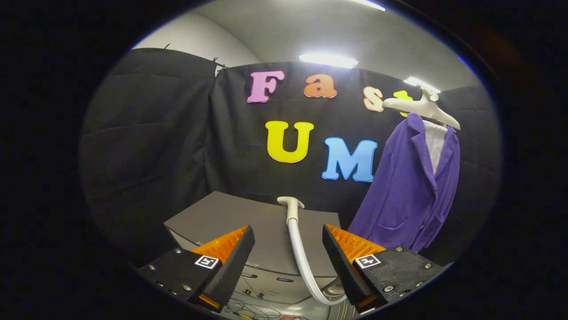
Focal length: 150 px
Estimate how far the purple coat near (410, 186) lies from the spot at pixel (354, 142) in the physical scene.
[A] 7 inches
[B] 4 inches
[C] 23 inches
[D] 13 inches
[C] 23 inches
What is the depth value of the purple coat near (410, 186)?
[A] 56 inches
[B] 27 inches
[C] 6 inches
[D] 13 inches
[D] 13 inches
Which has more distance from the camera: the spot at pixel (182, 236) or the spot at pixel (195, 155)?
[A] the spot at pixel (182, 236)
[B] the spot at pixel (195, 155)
[B] the spot at pixel (195, 155)
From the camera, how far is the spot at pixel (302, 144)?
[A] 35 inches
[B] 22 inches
[A] 35 inches
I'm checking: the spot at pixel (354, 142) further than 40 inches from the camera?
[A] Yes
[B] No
[B] No
